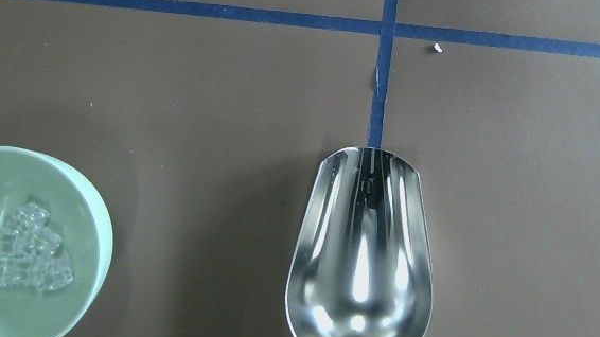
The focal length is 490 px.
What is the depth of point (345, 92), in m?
0.36
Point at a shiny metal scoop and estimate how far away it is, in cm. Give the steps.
Location: (358, 294)
Edges: (293, 258), (429, 258)
Size in pixels = 429 - 293 = 136 px
Physical size: about 9.4 cm
Distance = focal length * physical size / size in pixels = 490 * 9.4 / 136 = 33.9 cm
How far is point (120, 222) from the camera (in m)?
0.37
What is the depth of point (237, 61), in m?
0.37
